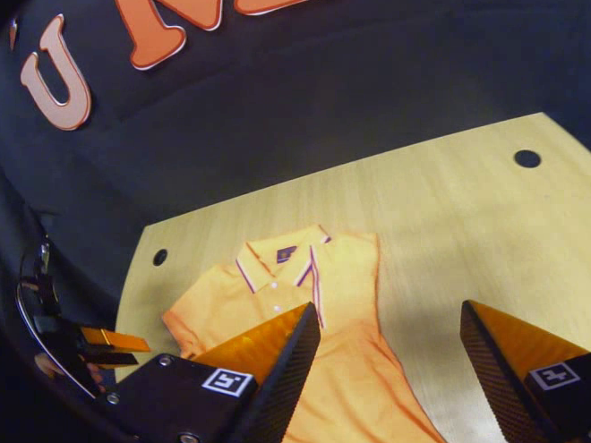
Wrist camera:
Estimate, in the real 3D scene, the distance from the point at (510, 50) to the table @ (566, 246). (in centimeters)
38.8
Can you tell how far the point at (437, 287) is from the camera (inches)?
13.2
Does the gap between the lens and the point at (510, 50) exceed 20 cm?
Yes.
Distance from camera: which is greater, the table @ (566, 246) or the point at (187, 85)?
point at (187, 85)
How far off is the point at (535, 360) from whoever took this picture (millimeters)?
65
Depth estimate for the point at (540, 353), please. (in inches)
2.7
